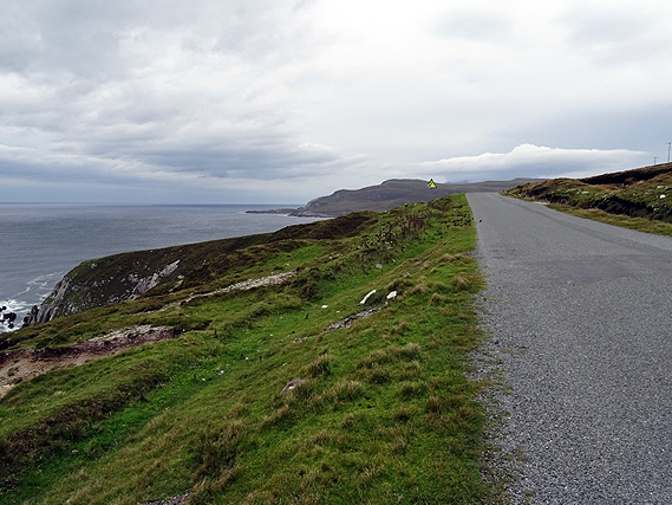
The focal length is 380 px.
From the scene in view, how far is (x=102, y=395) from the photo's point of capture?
1628cm

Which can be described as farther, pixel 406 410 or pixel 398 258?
pixel 398 258

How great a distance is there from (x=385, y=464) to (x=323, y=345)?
321 inches

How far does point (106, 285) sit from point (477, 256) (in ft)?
259

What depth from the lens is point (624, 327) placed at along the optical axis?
10.3m

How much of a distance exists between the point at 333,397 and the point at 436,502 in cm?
406

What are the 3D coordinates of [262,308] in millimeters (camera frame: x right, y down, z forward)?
(-5128, 3933, 26682)

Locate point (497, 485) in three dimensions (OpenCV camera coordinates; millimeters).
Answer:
(2340, 3368, 5363)

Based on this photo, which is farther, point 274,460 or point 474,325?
point 474,325

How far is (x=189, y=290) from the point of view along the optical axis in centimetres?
4430

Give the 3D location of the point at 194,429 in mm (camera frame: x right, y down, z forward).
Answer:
(-4220, 5298, 11337)

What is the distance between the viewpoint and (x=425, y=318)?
12693 millimetres

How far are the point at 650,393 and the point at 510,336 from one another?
11.7ft

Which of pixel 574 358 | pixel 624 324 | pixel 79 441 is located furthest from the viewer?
pixel 79 441

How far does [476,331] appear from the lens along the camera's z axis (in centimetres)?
1109

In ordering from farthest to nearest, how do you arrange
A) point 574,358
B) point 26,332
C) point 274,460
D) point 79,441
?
point 26,332 > point 79,441 > point 574,358 > point 274,460

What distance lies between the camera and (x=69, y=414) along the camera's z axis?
49.2 ft

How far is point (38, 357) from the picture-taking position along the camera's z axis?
2634 centimetres

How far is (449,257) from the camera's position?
21.6 m

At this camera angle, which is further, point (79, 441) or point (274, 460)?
point (79, 441)

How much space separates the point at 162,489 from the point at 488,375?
7653 mm

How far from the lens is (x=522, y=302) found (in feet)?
43.3

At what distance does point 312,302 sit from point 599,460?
72.0 ft
